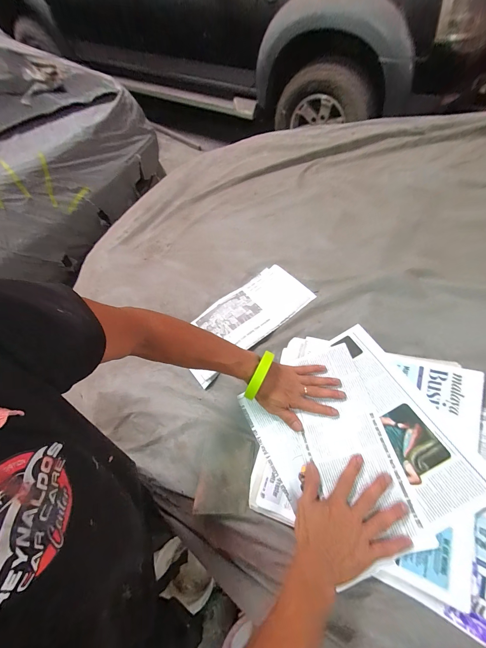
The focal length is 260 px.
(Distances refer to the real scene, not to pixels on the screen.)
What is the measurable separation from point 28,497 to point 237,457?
375mm

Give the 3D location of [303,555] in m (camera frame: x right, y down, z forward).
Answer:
(0.081, 0.308, 0.343)

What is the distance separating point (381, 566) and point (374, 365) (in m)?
0.293

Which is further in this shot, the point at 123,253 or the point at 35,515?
the point at 123,253

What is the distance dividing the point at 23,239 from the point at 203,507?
145.9cm

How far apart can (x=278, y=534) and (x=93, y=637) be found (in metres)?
0.291

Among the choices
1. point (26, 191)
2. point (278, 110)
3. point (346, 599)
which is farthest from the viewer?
point (278, 110)

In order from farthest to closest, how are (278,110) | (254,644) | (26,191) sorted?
(278,110), (26,191), (254,644)

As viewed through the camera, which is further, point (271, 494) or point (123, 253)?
point (123, 253)

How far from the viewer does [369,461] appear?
414 millimetres

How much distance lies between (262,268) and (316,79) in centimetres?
201.7

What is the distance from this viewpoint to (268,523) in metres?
0.428

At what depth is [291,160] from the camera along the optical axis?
1.003 m

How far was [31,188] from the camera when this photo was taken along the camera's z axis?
1.293 meters

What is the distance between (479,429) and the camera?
39.7 cm

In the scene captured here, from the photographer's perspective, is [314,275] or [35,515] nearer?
[35,515]

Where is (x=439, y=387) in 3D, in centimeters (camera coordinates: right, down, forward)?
(33.3, 10.8, 43.5)

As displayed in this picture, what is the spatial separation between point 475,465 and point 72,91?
97.84 inches

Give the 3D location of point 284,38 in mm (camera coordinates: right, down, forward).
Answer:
(290, -2017, 1820)

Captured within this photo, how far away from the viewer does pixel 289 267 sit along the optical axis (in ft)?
2.256

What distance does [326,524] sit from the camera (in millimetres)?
369

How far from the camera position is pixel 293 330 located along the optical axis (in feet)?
1.922

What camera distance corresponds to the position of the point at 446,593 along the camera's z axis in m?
0.338
